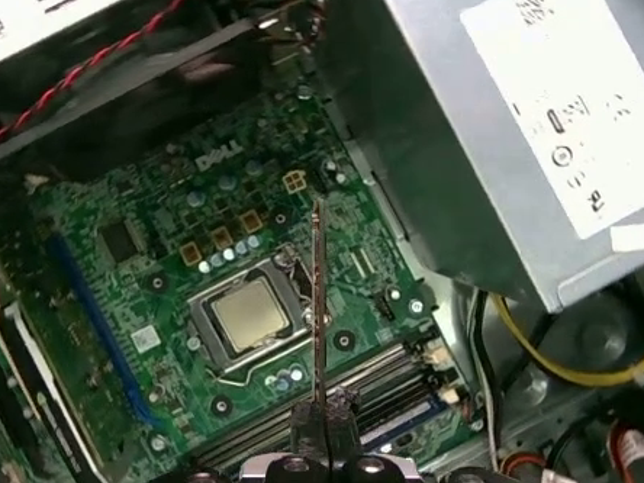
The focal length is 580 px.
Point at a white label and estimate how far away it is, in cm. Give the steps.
Location: (579, 97)
Edge pixels: (520, 127), (638, 63)
Size in the image = √((638 − 520)² + (127 − 63)²) = 134 px
Real size ≈ 4.3 cm
Distance from the camera = focal length × real size ÷ size in the image = 580 × 4.3 ÷ 134 = 18.6 cm
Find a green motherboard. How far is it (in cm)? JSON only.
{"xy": [166, 213], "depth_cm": 31.4}
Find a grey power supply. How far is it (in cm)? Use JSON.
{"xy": [435, 122], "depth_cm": 18.7}
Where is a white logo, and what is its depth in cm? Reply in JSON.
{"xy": [215, 153], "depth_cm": 31.6}
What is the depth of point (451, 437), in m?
0.314
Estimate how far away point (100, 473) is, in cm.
24.0
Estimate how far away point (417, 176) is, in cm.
24.2
